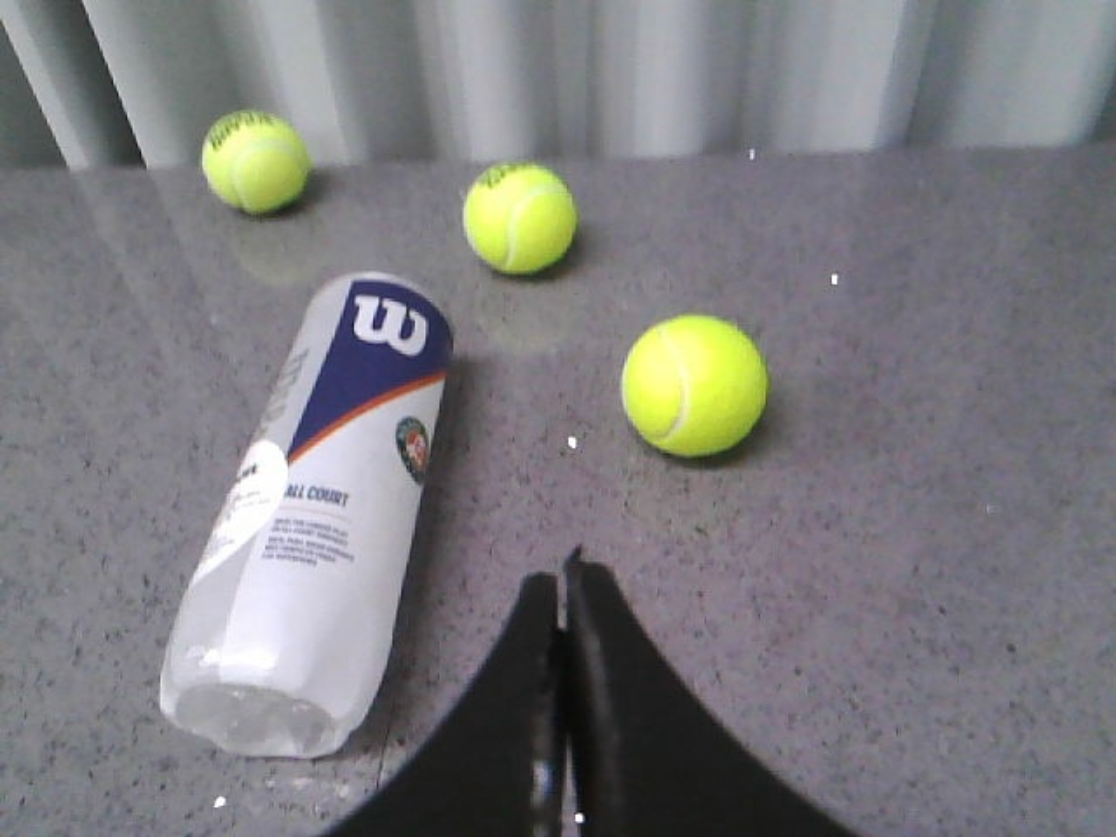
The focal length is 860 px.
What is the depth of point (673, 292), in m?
0.511
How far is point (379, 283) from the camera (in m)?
0.408
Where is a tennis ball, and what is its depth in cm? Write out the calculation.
Pixel: (694, 374)
Edges: (621, 385), (768, 385)
Size in the image = 768 − 621 = 147 px
Actual size ≈ 6.6 cm
Distance from the camera = focal length × actual size / size in the image = 860 × 6.6 / 147 = 38.6 cm
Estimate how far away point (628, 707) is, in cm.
7.9
